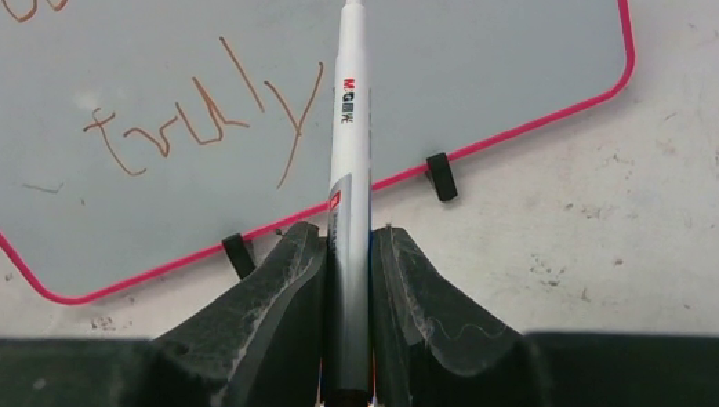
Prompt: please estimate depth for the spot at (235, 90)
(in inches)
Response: 13.8

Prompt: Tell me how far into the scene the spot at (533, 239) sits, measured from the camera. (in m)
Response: 0.379

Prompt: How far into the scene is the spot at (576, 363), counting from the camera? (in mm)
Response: 32

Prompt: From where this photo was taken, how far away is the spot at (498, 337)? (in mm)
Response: 79

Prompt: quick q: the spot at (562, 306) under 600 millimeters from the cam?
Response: yes

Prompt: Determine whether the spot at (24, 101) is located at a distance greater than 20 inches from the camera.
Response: no

